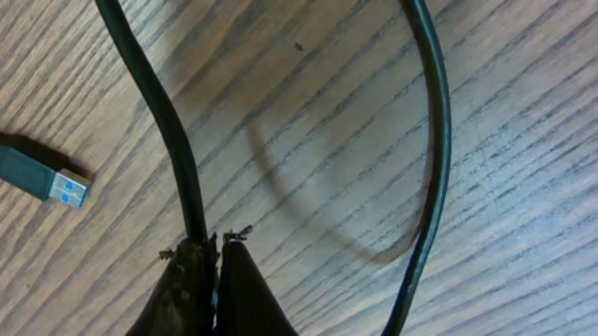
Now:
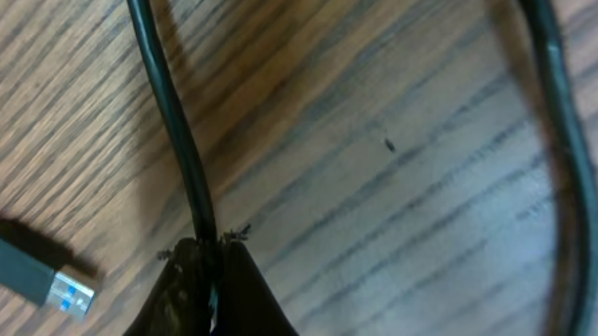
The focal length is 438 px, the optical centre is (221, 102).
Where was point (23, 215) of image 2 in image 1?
[25, 127]
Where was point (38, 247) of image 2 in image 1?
[40, 156]
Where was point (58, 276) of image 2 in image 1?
[57, 174]
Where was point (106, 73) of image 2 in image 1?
[85, 4]
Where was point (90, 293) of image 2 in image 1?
[83, 188]
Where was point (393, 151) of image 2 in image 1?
[301, 51]
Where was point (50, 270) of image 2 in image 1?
[51, 171]
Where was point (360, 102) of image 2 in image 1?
[275, 15]
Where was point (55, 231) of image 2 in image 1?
[52, 138]
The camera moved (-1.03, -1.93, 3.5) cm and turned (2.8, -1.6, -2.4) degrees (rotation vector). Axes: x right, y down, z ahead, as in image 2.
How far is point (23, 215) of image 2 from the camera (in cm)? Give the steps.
Same point in image 1: (25, 127)
Lens distortion: small
Without the rotation = (25, 127) rotated by (-2.8, 1.6, 2.4) degrees = (38, 140)
Disparity in y = 140 - 215 = -75 px
Pixels from centre = 140 - 102 = 38 px
Depth = (focal length × move down - pixels from centre × move ahead) / disparity = (438 × (-1.93) - 38 × 3.5) / (-75) = (-845.34 - 133) / (-75) = -978.34 / (-75) = 13.0 cm
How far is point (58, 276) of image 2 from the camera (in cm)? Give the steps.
Same point in image 1: (57, 174)
Lens distortion: small
Without the rotation = (57, 174) rotated by (-2.8, 1.6, 2.4) degrees = (66, 189)
Disparity in y = 189 - 276 = -87 px
Pixels from centre = 189 - 102 = 87 px
Depth = (focal length × move down - pixels from centre × move ahead) / disparity = (438 × (-1.93) - 87 × 3.5) / (-87) = (-845.34 - 304.5) / (-87) = -1149.84 / (-87) = 13.2 cm
